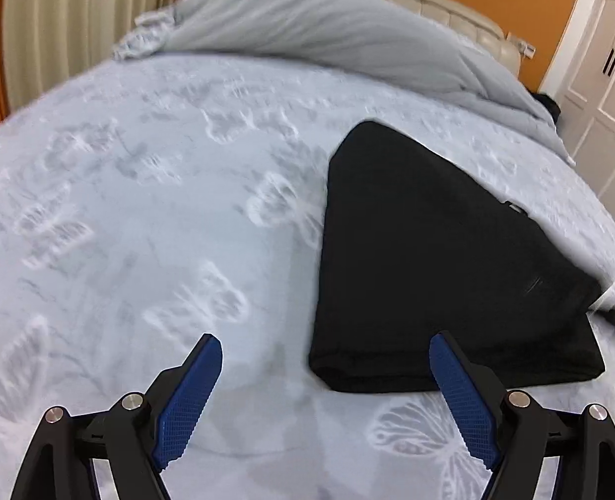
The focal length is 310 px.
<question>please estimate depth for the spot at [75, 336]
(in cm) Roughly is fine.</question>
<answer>17cm</answer>
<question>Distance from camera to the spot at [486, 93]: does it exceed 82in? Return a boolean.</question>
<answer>false</answer>
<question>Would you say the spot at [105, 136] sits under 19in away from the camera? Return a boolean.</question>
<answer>true</answer>
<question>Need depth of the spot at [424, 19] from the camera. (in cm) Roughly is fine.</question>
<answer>72cm</answer>
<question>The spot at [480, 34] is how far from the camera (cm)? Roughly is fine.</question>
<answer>125cm</answer>
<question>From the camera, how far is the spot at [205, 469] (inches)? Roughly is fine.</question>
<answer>5in</answer>
